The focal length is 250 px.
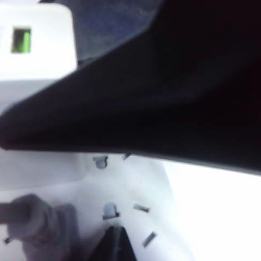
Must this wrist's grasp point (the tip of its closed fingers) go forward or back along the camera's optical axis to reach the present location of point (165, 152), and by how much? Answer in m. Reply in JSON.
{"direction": "back", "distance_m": 0.037}

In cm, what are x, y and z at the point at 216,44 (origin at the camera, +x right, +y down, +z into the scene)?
(1.1, -1.1, 3.0)

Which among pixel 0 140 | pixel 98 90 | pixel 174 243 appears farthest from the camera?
pixel 174 243

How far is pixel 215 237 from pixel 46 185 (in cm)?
7.7

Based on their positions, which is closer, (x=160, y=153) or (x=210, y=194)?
(x=160, y=153)

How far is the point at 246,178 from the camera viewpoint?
0.125 meters

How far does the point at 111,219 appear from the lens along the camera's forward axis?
0.341ft

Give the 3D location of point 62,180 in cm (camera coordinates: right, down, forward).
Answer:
(-2.9, 2.2, 10.8)

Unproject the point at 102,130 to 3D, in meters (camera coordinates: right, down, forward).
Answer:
(-0.007, 0.000, 0.061)

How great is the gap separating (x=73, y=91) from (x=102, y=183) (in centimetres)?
7.1

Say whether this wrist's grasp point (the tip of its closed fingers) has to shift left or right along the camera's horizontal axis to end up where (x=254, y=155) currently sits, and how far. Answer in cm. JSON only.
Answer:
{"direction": "right", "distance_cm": 3.4}

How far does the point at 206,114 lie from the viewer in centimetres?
5.8

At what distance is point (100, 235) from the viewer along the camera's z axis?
0.100m

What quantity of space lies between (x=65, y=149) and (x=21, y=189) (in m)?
0.062

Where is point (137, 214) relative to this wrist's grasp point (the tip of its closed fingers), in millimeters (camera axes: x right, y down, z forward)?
(8, -2, 12)

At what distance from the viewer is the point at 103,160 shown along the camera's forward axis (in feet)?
0.387

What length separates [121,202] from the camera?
109 millimetres

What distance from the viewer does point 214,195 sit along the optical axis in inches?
4.61

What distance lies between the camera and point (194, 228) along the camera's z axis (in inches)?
4.23

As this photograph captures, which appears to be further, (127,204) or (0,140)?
(127,204)

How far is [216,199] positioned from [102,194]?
0.054 metres

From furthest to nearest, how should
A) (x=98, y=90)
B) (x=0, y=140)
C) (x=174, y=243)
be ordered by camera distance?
(x=174, y=243), (x=0, y=140), (x=98, y=90)

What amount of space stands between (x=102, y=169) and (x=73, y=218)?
2.5cm

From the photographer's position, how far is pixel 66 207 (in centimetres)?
10.4

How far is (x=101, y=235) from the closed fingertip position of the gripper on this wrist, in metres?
0.009
